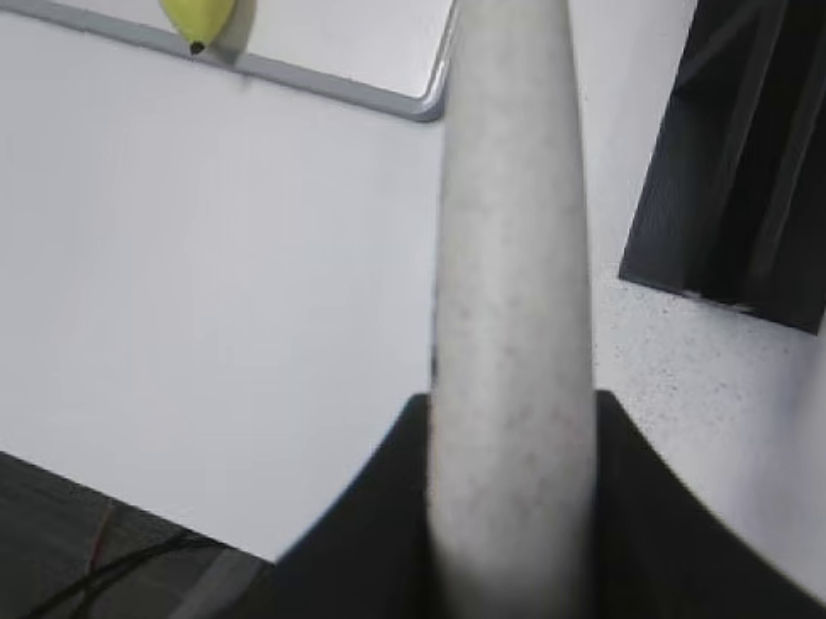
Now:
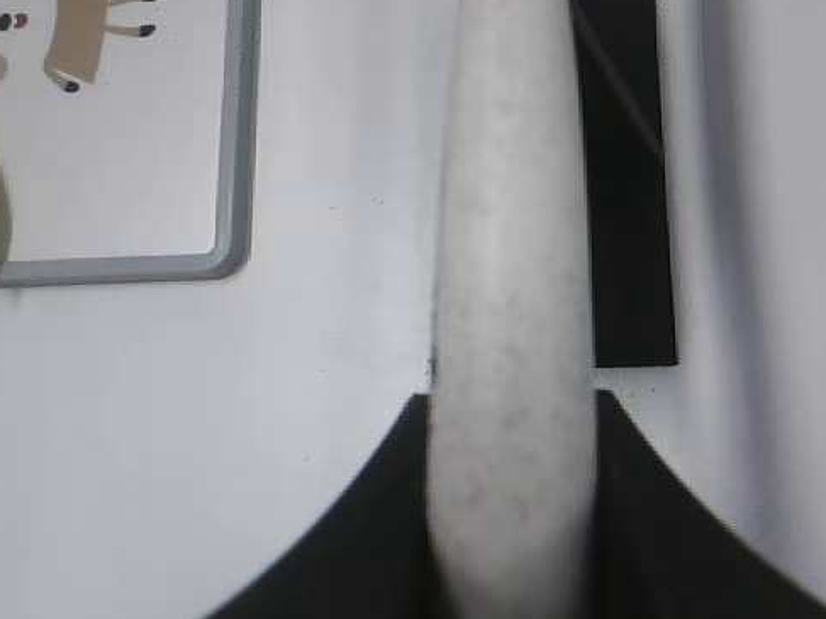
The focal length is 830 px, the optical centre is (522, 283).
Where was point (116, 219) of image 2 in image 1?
[347, 40]
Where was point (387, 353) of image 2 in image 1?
hidden
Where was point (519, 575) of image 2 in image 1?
moved
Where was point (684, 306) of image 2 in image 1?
out of view
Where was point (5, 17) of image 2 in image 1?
out of view
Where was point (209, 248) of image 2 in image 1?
[421, 94]
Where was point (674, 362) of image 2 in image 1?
[818, 336]
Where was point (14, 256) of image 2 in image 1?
[253, 48]
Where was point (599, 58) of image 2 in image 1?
out of view
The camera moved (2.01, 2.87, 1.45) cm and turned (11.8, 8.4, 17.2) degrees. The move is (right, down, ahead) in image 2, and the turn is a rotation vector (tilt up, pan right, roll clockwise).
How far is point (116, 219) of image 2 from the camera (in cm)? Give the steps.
Same point in image 1: (347, 40)
Lens distortion: small
With the camera's turn undone = (347, 40) rotated by (-11.8, -8.4, -17.2) degrees = (183, 289)
Shift in y = 289 − 219 = 70 px
Pixels from centre = 289 − 283 = 6 px
Depth = (focal length × move down − pixels from centre × move ahead) / shift = (830 × 2.87 − 6 × 1.45) / 70 = (2382.1 − 8.7) / 70 = 2373.4 / 70 = 33.9 cm
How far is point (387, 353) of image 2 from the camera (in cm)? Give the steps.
Same point in image 1: hidden, so can't triangulate
Depth by eye ≈ 32.0 cm
